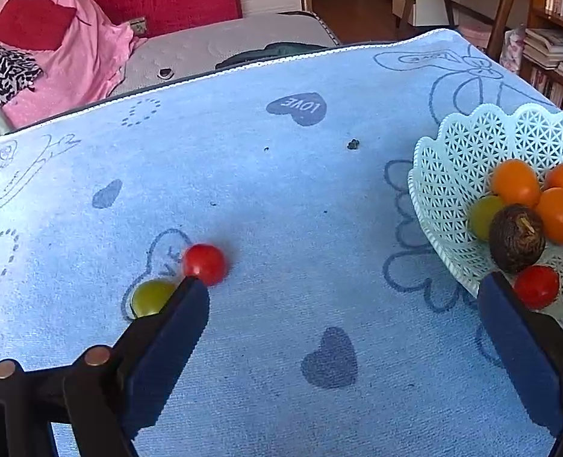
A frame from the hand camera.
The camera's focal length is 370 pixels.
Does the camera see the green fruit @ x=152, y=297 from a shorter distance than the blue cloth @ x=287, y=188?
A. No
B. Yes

B

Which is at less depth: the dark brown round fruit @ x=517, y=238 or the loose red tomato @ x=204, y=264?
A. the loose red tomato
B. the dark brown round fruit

B

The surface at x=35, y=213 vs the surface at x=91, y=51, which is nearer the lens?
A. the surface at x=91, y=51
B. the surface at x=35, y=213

B

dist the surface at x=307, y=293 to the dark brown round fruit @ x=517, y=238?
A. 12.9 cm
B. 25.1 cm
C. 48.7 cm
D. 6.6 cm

A

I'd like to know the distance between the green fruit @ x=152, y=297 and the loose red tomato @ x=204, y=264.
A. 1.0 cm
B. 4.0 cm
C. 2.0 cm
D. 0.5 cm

B

